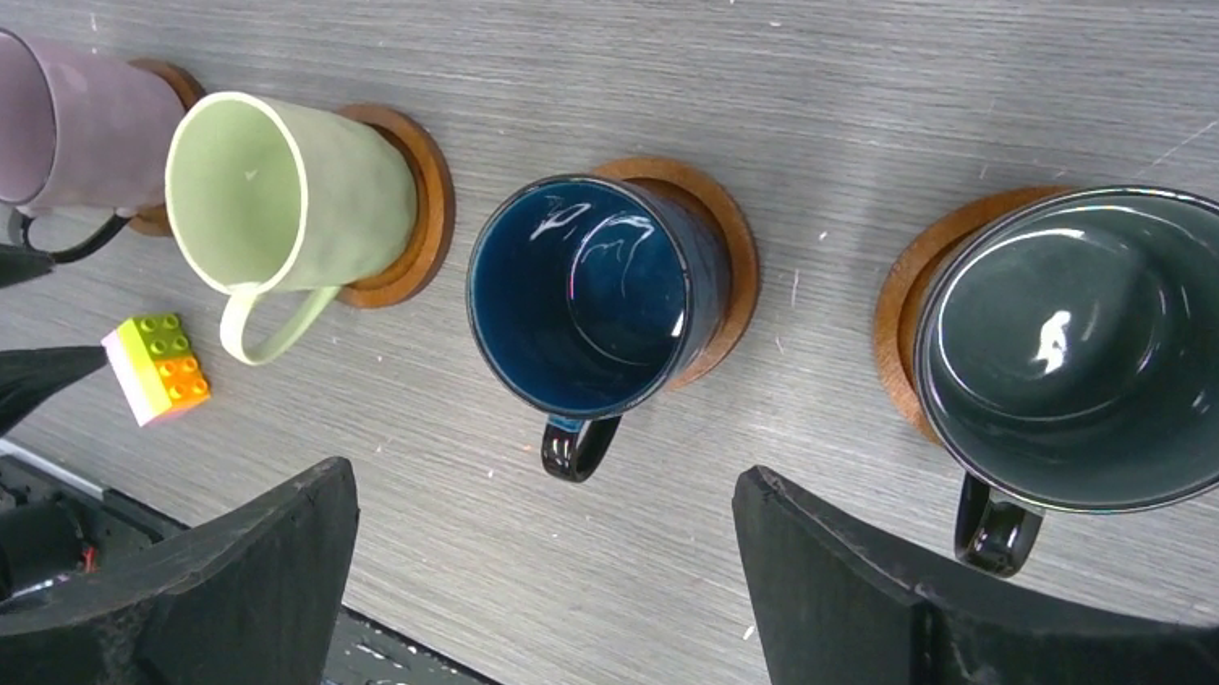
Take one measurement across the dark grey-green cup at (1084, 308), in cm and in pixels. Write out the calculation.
True size ≈ 9.0 cm
Edge pixels: (1057, 196), (1134, 509)
Apparent size = sqrt((1134 - 1057)^2 + (509 - 196)^2) = 322 px
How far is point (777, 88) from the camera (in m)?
0.298
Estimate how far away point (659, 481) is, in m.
0.355
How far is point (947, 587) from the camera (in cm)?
7.8
